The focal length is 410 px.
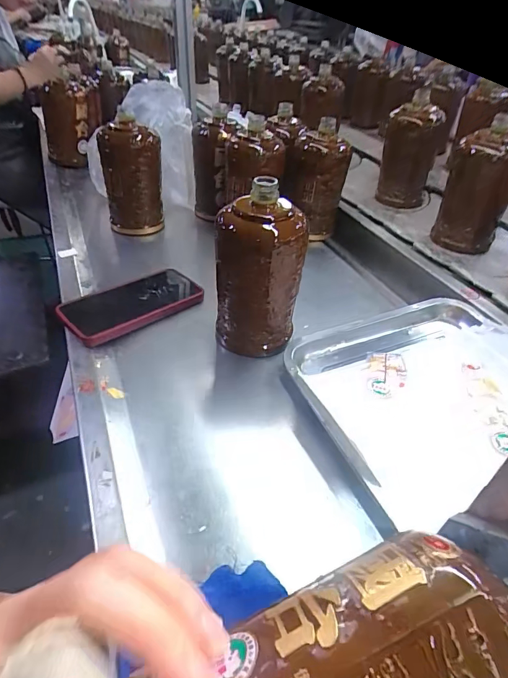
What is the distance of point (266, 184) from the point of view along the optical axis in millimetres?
392

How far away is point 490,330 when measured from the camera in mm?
486

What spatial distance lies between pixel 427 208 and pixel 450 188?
17.6 centimetres

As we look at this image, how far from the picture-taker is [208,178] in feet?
2.426

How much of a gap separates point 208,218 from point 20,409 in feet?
2.387

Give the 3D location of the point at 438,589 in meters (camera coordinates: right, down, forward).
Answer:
(0.070, 0.094, 0.156)

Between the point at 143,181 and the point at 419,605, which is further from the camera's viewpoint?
the point at 143,181

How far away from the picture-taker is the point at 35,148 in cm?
128.6

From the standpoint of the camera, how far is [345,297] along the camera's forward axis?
588 mm

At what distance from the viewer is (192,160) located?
2.383ft

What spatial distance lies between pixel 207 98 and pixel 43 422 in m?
1.433

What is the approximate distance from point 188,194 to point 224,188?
0.251 ft

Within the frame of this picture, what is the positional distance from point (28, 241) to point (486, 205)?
1959mm

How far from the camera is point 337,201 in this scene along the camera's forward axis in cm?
69.2

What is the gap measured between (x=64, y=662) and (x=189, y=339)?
0.392m

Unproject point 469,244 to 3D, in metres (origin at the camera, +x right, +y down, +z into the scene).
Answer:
(0.340, -0.149, 0.651)

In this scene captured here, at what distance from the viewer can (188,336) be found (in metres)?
0.503

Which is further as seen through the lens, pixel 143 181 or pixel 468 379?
pixel 143 181

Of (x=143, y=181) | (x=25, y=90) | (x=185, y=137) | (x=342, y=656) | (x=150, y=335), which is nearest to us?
(x=342, y=656)

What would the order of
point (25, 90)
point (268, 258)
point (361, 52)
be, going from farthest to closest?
point (361, 52)
point (25, 90)
point (268, 258)

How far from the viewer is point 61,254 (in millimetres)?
609

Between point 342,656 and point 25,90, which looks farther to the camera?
point 25,90

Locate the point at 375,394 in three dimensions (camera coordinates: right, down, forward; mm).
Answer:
(127, 58, 429)
